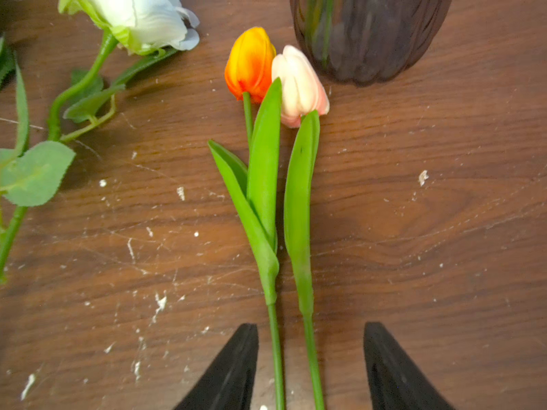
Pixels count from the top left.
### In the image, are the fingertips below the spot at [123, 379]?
No.

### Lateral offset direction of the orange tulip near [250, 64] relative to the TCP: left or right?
Left.

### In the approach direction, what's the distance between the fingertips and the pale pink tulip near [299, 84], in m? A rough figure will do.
Around 0.10 metres.

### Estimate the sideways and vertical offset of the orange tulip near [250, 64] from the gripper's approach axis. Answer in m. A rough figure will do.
Left: 0.04 metres and up: 0.10 metres.

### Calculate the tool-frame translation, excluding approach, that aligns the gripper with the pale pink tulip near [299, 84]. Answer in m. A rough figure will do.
Left: 0.01 metres and up: 0.09 metres.

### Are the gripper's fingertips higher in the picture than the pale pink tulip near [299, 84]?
No.

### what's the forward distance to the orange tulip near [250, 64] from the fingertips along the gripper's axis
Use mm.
Around 122 millimetres.

